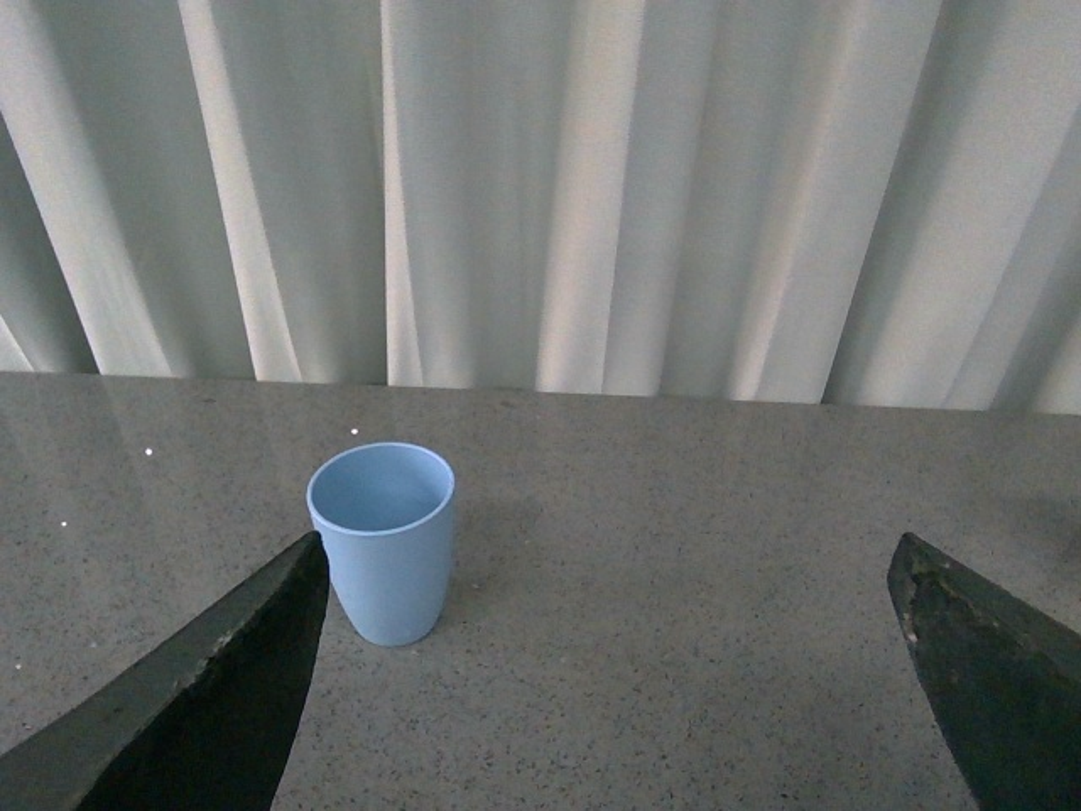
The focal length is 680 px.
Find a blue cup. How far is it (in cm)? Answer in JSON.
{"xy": [380, 499], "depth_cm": 41.4}
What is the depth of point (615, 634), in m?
0.418
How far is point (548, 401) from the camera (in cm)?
67.0
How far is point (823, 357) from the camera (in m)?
0.643
